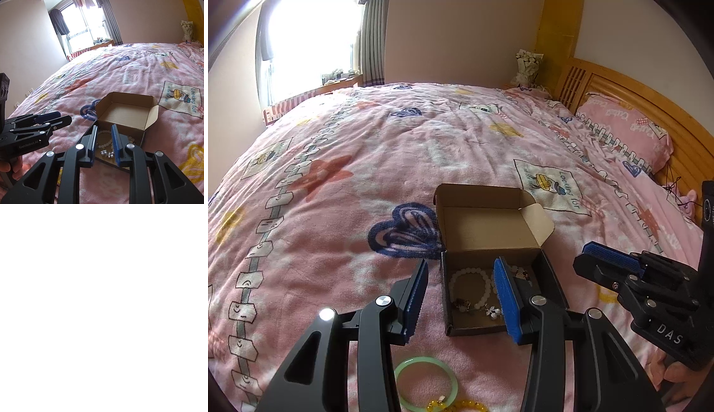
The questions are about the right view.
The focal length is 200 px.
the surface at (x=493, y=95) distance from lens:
1.014 meters
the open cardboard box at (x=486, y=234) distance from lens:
0.280 meters
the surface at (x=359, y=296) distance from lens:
0.211 meters
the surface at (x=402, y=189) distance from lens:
0.344 meters
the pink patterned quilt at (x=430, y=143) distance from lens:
0.484 meters
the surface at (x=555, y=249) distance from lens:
0.300 meters
